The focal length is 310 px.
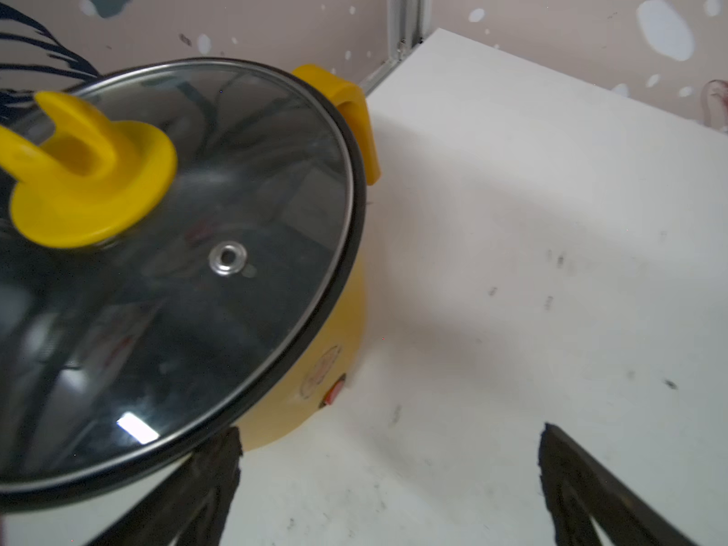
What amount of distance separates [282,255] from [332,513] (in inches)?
5.86

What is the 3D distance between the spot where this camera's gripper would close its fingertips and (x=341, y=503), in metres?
0.111

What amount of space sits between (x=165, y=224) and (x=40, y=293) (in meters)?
0.039

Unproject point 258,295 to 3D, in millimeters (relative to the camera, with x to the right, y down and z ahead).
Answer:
(-33, 6, 100)

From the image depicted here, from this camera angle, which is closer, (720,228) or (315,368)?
(315,368)

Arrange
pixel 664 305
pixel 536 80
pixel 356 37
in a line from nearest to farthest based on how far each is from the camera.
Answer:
1. pixel 664 305
2. pixel 536 80
3. pixel 356 37

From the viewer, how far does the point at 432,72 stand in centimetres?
33.5

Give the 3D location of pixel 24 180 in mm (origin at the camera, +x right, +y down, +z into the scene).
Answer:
(-102, -26, 100)

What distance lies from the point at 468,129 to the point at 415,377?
22.8 cm

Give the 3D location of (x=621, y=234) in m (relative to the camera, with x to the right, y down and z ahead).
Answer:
(0.208, -0.029, 0.231)

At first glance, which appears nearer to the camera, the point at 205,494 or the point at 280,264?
the point at 205,494

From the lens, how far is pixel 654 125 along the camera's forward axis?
0.277 metres

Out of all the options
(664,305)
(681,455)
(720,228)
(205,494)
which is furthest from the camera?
(720,228)

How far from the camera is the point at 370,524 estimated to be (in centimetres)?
17.1

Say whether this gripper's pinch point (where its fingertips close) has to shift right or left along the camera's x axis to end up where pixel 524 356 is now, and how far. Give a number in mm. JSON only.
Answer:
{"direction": "right", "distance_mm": 101}

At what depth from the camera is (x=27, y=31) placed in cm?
17.9

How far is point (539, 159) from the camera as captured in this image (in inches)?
10.65

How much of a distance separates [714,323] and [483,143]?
216 mm

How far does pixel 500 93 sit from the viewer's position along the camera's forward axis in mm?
311

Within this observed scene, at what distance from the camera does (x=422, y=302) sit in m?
0.222

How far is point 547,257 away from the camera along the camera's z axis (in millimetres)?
228

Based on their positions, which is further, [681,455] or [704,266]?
[704,266]

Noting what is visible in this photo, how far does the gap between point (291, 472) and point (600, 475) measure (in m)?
0.165

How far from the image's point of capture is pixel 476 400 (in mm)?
192

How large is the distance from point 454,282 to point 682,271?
17.3 cm

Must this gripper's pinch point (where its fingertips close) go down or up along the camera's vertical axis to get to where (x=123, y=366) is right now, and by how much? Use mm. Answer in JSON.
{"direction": "up", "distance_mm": 24}

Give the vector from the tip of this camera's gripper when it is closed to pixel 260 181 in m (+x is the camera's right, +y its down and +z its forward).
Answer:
(-0.047, -0.081, 0.024)
